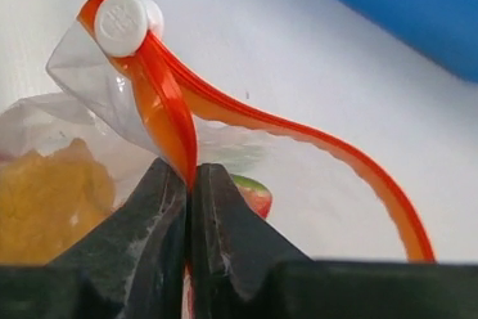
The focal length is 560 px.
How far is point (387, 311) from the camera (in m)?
0.033
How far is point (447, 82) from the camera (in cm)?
50.2
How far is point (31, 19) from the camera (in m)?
0.417
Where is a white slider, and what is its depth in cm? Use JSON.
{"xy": [129, 14], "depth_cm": 13.2}
